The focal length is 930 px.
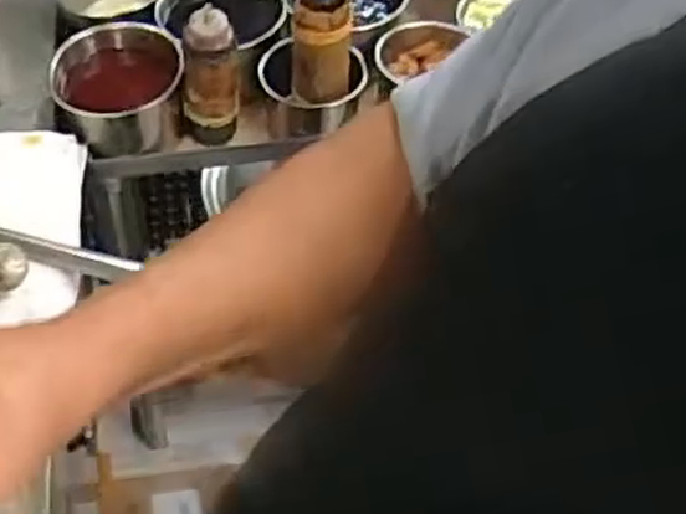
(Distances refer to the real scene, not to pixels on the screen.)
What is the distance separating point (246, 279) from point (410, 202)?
90 mm

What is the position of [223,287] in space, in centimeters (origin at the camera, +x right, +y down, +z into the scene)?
(-5.5, 1.4, 42.2)

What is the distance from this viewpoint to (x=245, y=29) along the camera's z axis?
115.4 cm

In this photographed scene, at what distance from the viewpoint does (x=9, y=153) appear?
990 mm

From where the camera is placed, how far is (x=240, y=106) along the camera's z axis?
3.468 feet

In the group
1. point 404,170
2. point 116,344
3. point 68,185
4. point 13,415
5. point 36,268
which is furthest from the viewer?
point 68,185

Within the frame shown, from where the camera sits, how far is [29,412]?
1.153 ft

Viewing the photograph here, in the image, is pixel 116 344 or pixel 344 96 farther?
pixel 344 96

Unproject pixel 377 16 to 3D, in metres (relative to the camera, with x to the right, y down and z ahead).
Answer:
(0.042, -0.299, 1.164)

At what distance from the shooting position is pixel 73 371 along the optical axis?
0.366 m

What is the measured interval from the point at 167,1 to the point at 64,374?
0.835 metres

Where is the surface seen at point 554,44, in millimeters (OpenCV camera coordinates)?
(75, -76, 343)

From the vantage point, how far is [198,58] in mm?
1024

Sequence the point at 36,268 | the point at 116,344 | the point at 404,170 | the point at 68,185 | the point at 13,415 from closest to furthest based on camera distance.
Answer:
the point at 13,415 → the point at 116,344 → the point at 404,170 → the point at 36,268 → the point at 68,185

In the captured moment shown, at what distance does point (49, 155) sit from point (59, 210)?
0.203 feet

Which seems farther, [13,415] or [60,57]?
[60,57]

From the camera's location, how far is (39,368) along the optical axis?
35.9 cm

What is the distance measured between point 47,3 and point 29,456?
0.936 metres

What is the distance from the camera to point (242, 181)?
1.297 m

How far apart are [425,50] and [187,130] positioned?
1.014 feet

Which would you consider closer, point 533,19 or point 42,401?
point 42,401

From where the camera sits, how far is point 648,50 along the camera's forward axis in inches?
11.63

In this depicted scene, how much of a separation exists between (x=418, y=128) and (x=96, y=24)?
2.357 feet
